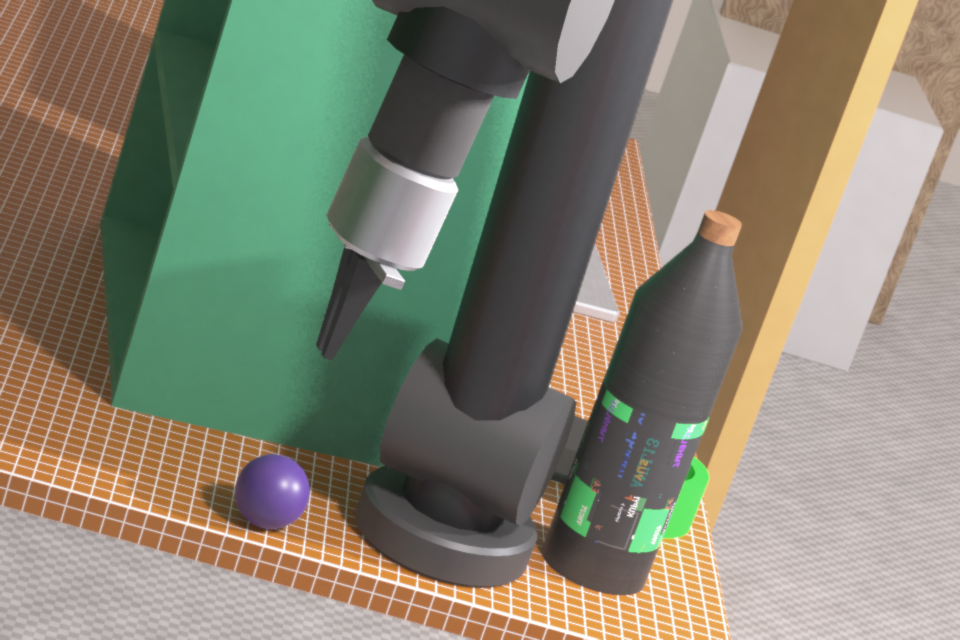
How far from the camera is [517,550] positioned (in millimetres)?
2169

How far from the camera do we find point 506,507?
2.140 meters

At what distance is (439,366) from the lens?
215.1cm

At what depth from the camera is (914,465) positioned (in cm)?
513.3

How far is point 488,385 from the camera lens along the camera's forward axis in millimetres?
2113

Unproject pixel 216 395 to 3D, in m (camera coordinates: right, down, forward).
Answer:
(-0.212, 0.061, 2.265)

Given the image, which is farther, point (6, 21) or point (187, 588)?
point (187, 588)

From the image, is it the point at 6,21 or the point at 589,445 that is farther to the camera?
the point at 6,21

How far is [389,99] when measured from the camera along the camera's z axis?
1607 millimetres

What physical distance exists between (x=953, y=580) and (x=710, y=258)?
2.663 meters

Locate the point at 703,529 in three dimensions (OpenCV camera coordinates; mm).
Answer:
(191, 179, 2403)

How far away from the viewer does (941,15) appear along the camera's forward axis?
5.564 meters

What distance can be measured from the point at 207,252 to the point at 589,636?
16.68 inches

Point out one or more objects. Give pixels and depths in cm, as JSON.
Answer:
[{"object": "bottle", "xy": [649, 416], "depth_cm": 217.1}]

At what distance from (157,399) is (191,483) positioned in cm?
11.2

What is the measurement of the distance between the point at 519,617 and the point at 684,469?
18.2 centimetres

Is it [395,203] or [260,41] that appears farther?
[260,41]

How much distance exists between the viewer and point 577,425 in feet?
8.218
